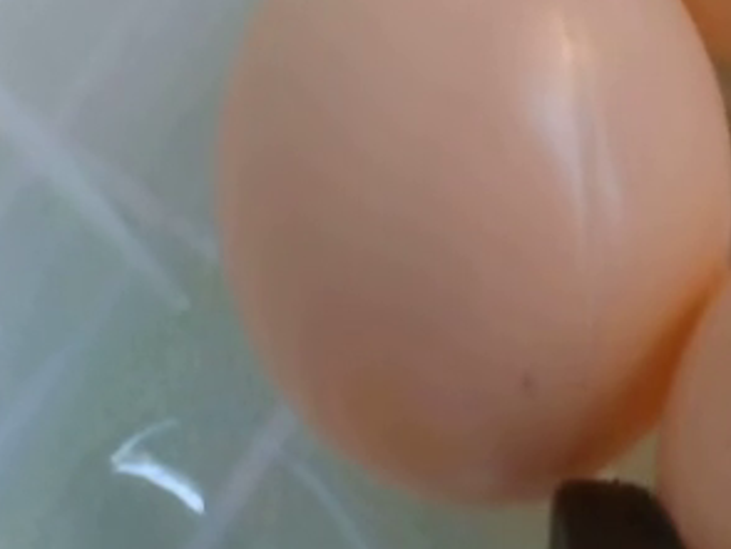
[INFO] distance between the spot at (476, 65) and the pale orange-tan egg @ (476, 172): 0.3 inches
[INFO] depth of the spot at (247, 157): 4.6 inches
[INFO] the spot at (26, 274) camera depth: 6.3 inches
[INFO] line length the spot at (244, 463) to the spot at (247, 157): 1.7 inches
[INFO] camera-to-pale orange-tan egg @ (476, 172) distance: 4.2 inches
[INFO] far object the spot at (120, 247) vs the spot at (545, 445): The spot at (120, 247)
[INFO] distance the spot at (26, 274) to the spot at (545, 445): 2.8 inches
